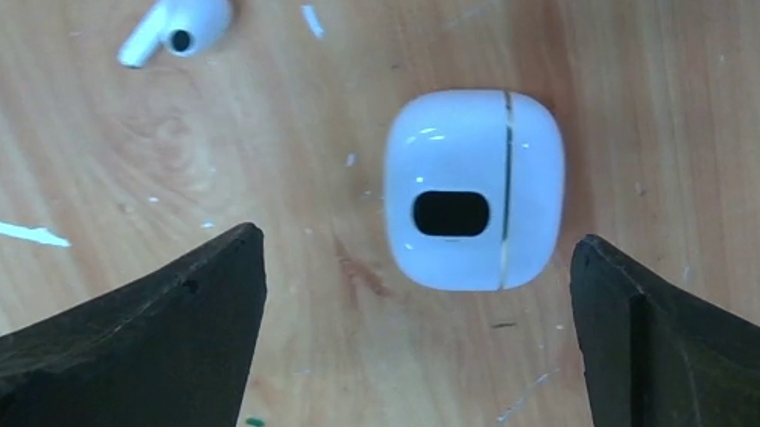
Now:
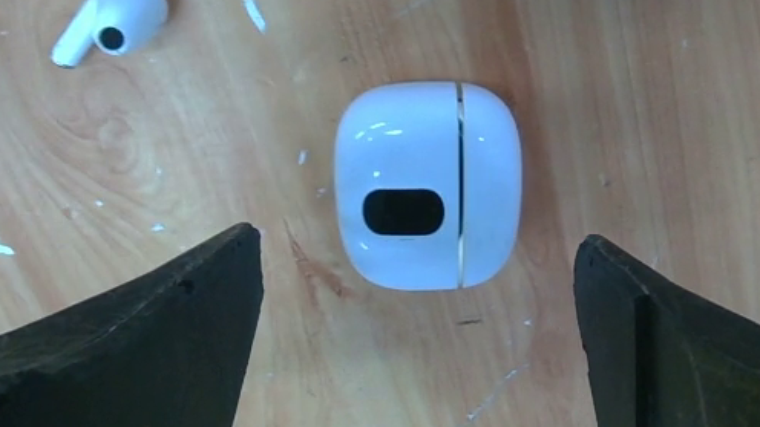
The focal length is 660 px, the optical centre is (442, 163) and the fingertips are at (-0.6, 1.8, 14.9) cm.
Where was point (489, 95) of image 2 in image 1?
[535, 104]
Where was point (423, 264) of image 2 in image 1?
[466, 265]
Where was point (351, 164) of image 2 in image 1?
[400, 167]
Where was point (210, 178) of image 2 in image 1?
[262, 177]
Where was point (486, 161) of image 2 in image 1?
[530, 167]
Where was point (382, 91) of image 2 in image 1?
[431, 97]
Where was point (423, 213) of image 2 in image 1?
[470, 215]
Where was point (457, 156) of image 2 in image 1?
[504, 162]
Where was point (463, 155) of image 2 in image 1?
[510, 161]
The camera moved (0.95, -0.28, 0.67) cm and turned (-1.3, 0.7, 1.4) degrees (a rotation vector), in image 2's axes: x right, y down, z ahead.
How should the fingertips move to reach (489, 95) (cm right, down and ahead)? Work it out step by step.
In image 1: (535, 104)
Lens distortion: small
Without the rotation = (535, 104) rotated by (1.3, -0.7, -1.4) degrees = (525, 87)
Shift in x = 525 - 489 = 36 px
Pixels from centre = 525 - 442 = 83 px
Depth = (focal length * move right - pixels from centre * move ahead) / shift = (660 * 0.95 - 83 * 0.67) / 36 = (627 - 55.61) / 36 = 571.39 / 36 = 15.9 cm
Right of the camera = (x - centre x) * depth / focal length = (489 - 442) * 15.9 / 660 = 1.1 cm
Down from the camera = (y - centre y) * depth / focal length = (95 - 163) * 15.9 / 660 = -1.6 cm
Offset = (right, down, depth) - fingertips = (1.1, -1.6, 15.9) - (-0.6, 1.8, 14.9) = (1.7, -3.4, 1.0) cm
Between the fingers? no
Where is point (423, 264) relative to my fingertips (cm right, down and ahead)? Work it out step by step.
In image 1: (466, 265)
Lens distortion: small
Without the rotation = (466, 265) rotated by (1.3, -0.7, -1.4) degrees = (460, 249)
Shift in x = 460 - 423 = 37 px
Pixels from centre = 460 - 442 = 18 px
Depth = (focal length * move right - pixels from centre * move ahead) / shift = (660 * 0.95 - 18 * 0.67) / 37 = (627 - 12.06) / 37 = 614.94 / 37 = 16.6 cm
Right of the camera = (x - centre x) * depth / focal length = (423 - 442) * 16.6 / 660 = -0.5 cm
Down from the camera = (y - centre y) * depth / focal length = (264 - 163) * 16.6 / 660 = 2.5 cm
Offset = (right, down, depth) - fingertips = (-0.5, 2.5, 16.6) - (-0.6, 1.8, 14.9) = (0.1, 0.7, 1.7) cm
Between the fingers? maybe
